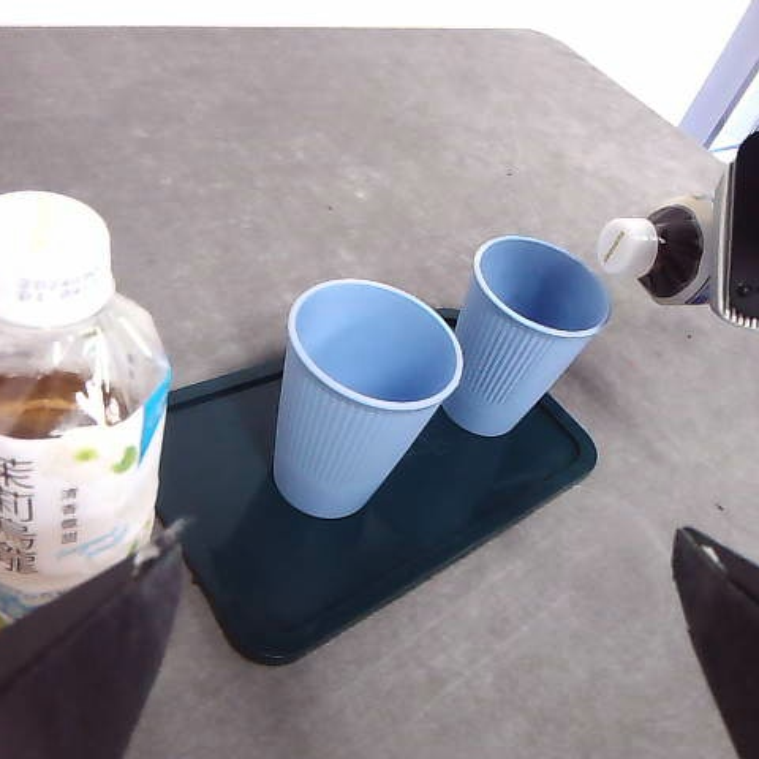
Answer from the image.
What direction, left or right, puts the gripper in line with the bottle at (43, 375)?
Pretty sure it's left.

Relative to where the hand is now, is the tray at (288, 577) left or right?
That's left.

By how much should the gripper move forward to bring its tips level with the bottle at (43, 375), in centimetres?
6.4 centimetres forward.

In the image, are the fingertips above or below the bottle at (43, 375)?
In the image, the fingertips are below the bottle at (43, 375).

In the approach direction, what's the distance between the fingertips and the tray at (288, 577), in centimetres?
About 19.2 centimetres.

